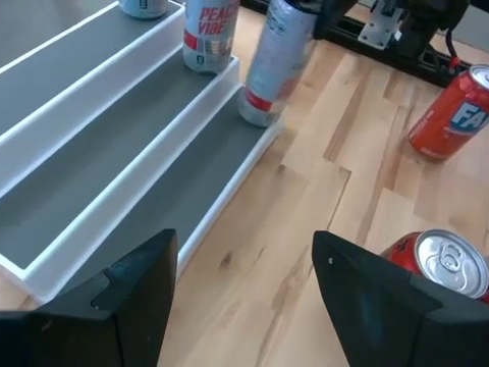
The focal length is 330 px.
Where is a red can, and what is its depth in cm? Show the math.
Location: (474, 98)
Endpoints: (442, 91), (480, 129)
Span in the image = sqrt((480 - 442)^2 + (129 - 91)^2) = 54 px
Real span ≈ 6.5 cm
Distance from the camera = focal length * real span / span in the image = 330 * 6.5 / 54 = 39.7 cm
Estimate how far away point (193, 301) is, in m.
0.322
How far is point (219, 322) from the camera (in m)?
0.314
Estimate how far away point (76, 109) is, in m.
0.317
